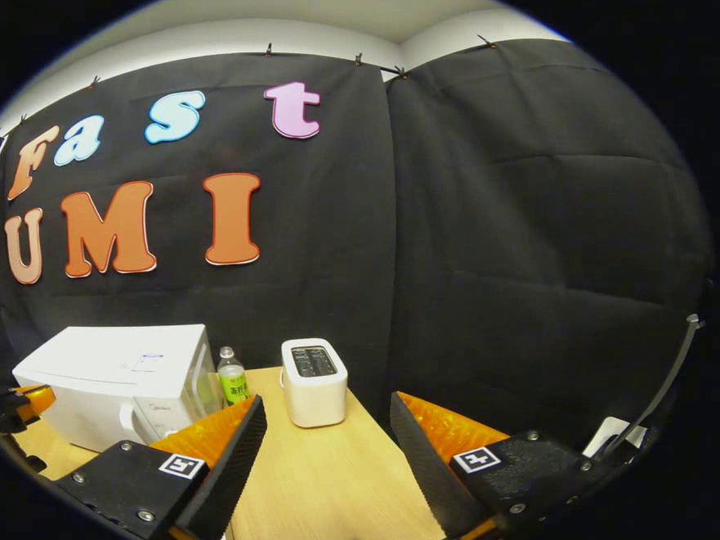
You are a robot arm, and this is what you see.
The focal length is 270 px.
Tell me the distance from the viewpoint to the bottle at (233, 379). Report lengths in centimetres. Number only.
46.9
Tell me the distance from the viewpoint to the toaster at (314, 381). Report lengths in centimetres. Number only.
45.9
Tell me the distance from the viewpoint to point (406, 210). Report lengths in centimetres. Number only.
95.6
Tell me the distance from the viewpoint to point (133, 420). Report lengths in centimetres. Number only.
20.5
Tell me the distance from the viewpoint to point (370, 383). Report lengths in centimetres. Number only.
102.4
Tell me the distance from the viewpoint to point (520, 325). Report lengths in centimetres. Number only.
60.8
